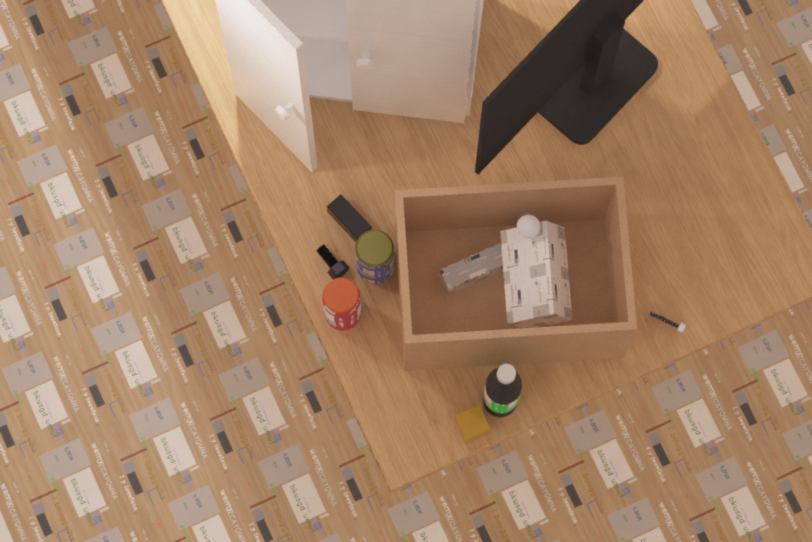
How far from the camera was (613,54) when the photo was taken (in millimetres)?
3862

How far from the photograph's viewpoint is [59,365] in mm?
4639

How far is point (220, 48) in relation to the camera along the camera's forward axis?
400.7cm

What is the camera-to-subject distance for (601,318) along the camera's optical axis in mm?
3884

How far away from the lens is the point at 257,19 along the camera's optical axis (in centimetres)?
339.3

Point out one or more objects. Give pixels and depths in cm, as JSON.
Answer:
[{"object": "cube", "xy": [472, 424], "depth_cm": 379.3}, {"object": "can", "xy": [375, 256], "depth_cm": 378.7}]

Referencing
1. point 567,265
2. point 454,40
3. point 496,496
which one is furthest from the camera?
point 496,496

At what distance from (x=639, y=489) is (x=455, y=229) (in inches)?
36.36

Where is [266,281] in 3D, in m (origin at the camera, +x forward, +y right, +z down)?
(4.685, -0.291, 0.022)

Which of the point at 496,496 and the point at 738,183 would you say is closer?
the point at 738,183

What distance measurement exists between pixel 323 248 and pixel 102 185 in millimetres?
990

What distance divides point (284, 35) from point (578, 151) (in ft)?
2.624

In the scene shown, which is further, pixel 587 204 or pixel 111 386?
pixel 111 386

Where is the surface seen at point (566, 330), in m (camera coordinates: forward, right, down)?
(3.656, 0.261, 0.097)

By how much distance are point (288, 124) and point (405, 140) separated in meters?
0.259

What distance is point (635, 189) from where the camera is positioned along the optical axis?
3945 millimetres

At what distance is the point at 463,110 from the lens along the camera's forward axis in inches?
153.68

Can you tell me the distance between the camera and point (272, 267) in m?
4.693
